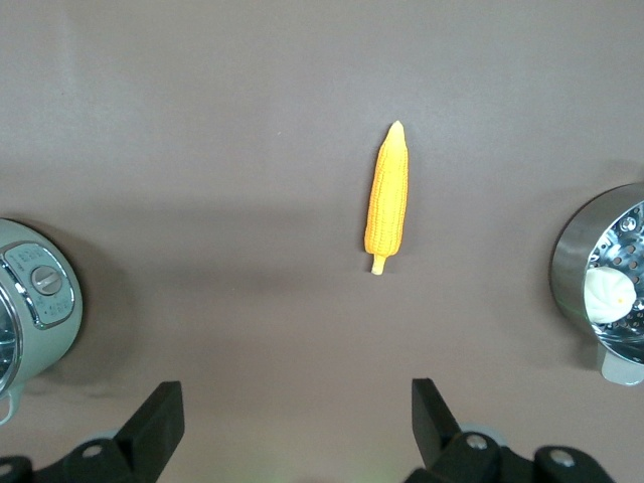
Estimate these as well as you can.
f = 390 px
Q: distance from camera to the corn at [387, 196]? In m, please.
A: 0.51 metres
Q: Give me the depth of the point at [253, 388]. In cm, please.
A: 63 centimetres
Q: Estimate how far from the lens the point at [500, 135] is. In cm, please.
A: 52 centimetres
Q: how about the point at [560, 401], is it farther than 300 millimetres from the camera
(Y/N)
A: Y
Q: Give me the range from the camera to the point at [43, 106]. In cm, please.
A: 55 centimetres
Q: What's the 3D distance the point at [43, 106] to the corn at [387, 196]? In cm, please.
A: 50 centimetres
